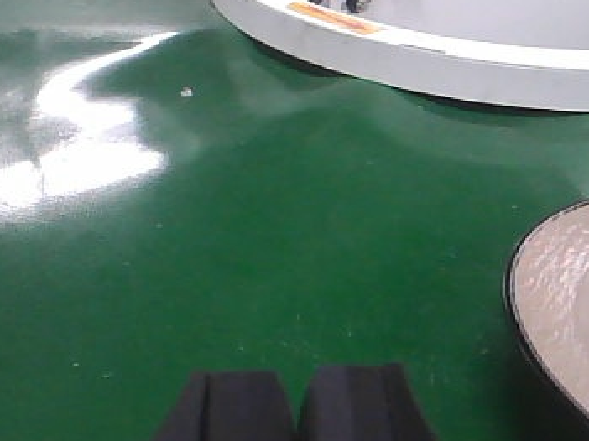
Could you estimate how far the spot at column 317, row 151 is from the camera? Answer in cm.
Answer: about 51.4 centimeters
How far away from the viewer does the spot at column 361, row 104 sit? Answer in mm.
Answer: about 580 millimeters
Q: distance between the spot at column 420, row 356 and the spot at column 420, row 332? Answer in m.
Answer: about 0.016 meters
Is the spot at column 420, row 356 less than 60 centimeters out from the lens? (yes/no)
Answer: yes
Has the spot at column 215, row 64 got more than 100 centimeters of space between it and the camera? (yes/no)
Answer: no
